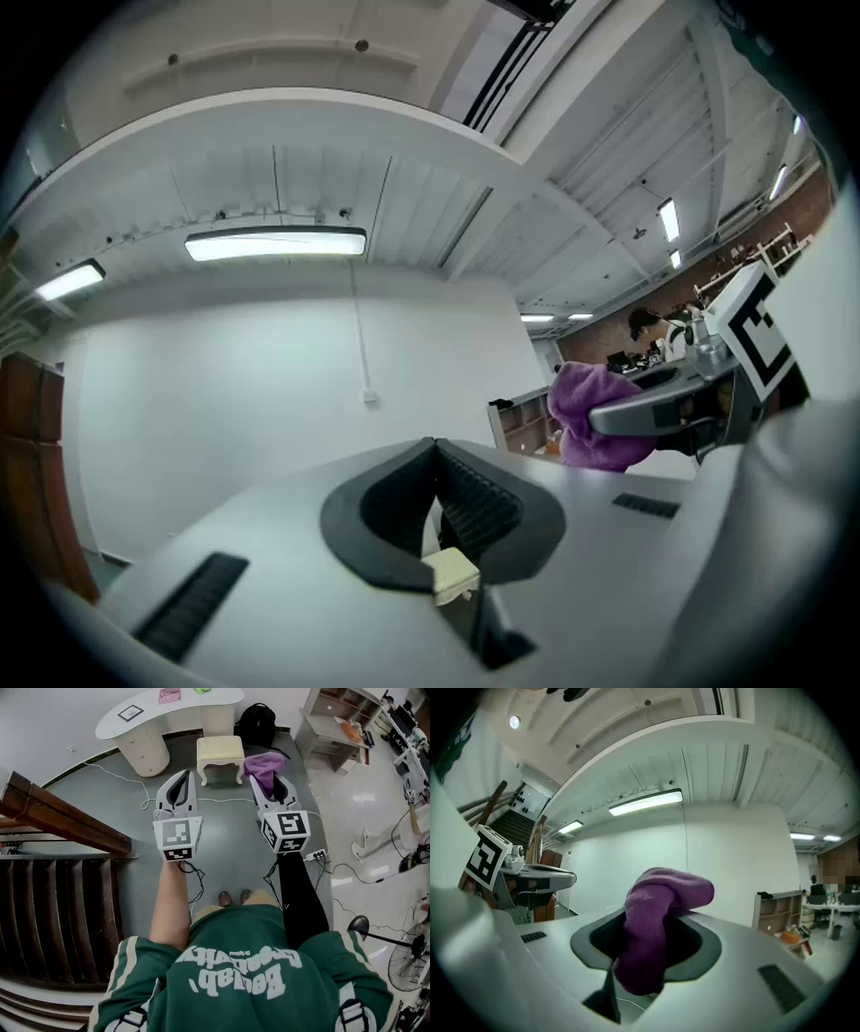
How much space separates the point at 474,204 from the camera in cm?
144.7

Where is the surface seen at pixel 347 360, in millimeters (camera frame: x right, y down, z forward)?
(-600, 134, 1398)

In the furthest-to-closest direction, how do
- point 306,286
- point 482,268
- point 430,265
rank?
point 482,268, point 430,265, point 306,286

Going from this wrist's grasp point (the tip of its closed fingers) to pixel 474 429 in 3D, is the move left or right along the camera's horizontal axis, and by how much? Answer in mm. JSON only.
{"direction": "right", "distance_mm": 361}

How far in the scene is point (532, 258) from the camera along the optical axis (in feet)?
7.504

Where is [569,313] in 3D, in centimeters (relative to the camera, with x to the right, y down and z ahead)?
(322.8, -66.6, 416.9)

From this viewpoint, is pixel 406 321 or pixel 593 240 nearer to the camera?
pixel 406 321

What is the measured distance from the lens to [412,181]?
3.850 ft

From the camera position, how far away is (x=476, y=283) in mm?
2254

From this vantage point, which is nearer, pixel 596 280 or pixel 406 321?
pixel 406 321

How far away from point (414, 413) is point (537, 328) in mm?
4289

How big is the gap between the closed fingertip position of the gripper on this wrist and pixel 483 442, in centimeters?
171.9

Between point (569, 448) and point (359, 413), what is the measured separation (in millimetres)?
1354

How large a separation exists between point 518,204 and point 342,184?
1451 millimetres

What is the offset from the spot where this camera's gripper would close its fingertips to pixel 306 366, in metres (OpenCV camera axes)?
(-0.870, 0.112, 1.158)

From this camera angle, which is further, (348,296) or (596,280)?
(596,280)

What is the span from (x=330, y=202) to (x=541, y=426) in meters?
2.627

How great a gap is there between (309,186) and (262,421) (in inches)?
60.40

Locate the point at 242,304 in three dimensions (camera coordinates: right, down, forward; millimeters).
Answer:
(-1422, -288, 1197)

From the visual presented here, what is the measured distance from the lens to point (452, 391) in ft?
5.345

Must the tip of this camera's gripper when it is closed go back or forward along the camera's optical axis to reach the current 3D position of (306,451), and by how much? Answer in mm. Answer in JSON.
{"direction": "forward", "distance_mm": 970}

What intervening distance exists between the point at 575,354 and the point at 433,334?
18.854ft

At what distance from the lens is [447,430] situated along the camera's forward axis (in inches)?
58.79

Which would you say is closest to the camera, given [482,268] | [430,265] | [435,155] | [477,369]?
[435,155]

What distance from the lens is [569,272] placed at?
270.1cm

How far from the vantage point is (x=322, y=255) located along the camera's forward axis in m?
1.552

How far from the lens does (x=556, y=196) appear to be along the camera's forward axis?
4.061 feet
